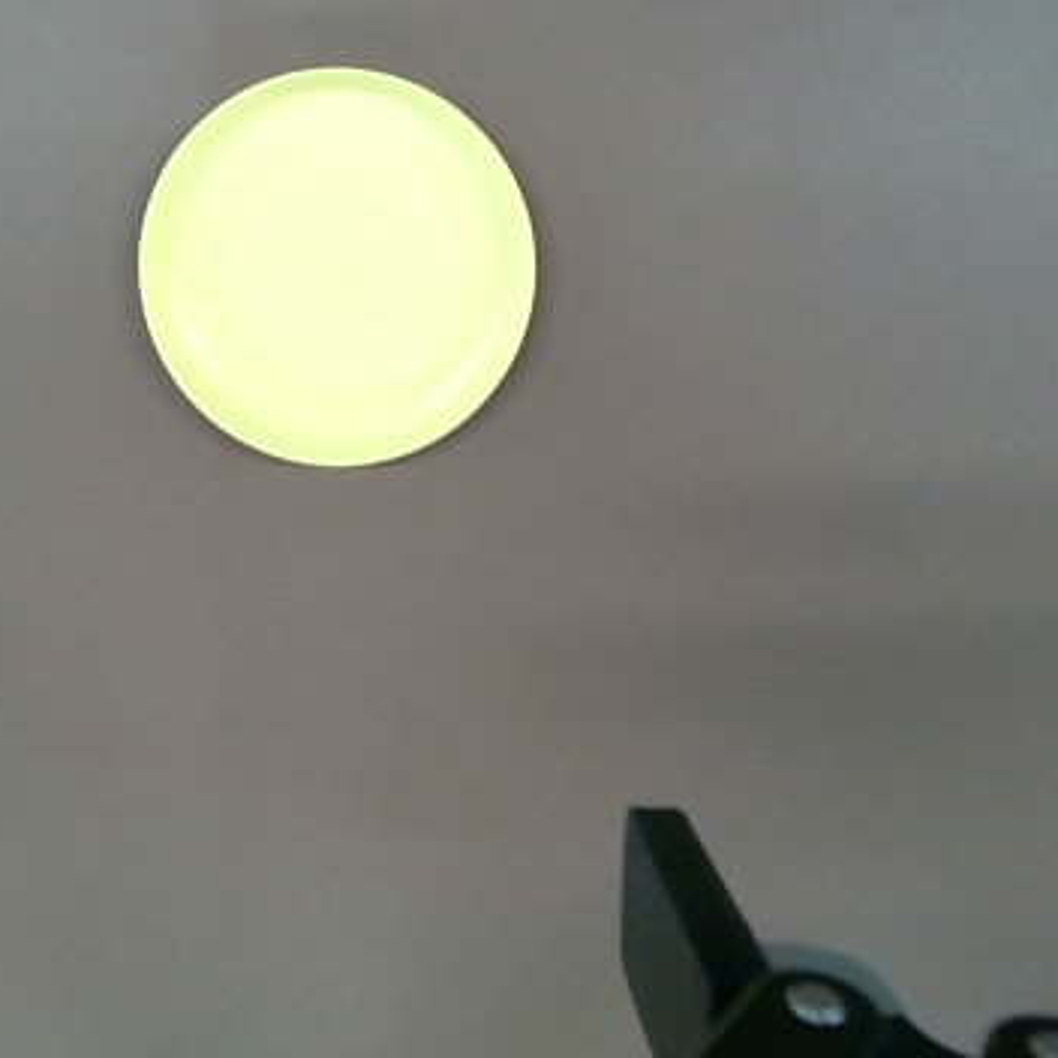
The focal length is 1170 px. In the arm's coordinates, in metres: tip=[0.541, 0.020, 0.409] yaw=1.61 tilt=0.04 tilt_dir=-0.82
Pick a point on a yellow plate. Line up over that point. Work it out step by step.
Yellow plate: at (335, 256)
Going straight down, the gripper lands at: (363, 422)
Error right in the picture ≈ -0.013 m
Error up in the picture ≈ 0.079 m
Picture right, in the arm's axes = (cos(yaw), sin(yaw)) = (cos(1.61), sin(1.61)) = (-0.039, 0.999)
Picture up, in the arm's axes = (-sin(yaw), cos(yaw)) = (-0.999, -0.039)
Move = error right × picture right + error up × picture up = -0.013 × (-0.039, 0.999) + 0.079 × (-0.999, -0.039) = (-0.078, -0.016) m
New position = tip + move = (0.541, 0.020) + (-0.078, -0.016) = (0.463, 0.004) m
Length of the move = √((-0.078)² + (-0.016)²) = 0.080 m
Lined up already (within 0.02 m)? 0.080 ≥ 0.02, so no
